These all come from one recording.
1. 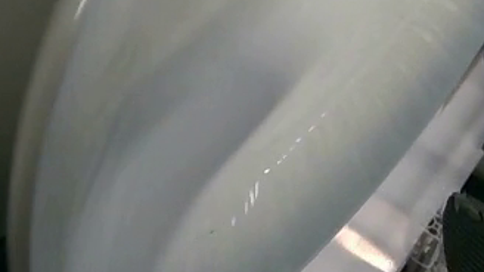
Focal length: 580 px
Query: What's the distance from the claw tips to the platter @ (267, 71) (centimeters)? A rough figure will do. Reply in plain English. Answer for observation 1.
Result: Roughly 5 cm.
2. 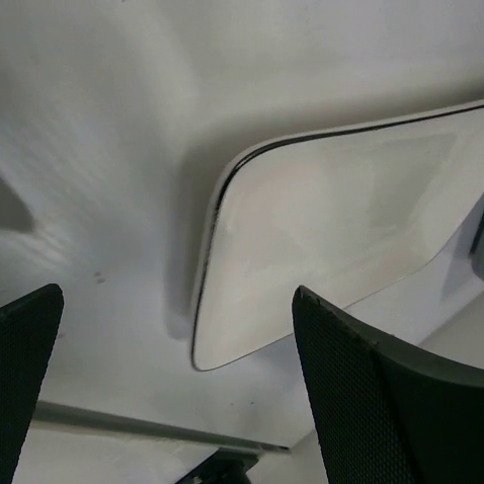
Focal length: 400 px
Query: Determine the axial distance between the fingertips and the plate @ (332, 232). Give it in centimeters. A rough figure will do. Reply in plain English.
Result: Close to 10 cm.
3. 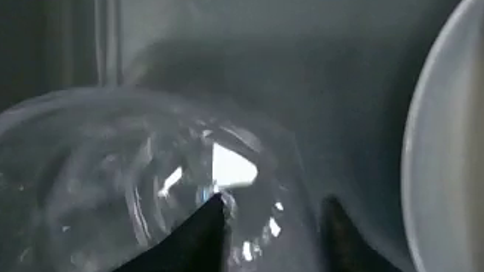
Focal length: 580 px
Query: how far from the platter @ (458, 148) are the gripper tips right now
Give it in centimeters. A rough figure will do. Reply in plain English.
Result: That's about 8 cm.
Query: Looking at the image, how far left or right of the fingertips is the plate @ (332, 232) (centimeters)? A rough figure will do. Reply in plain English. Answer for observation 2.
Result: Best guess: 10 cm right.
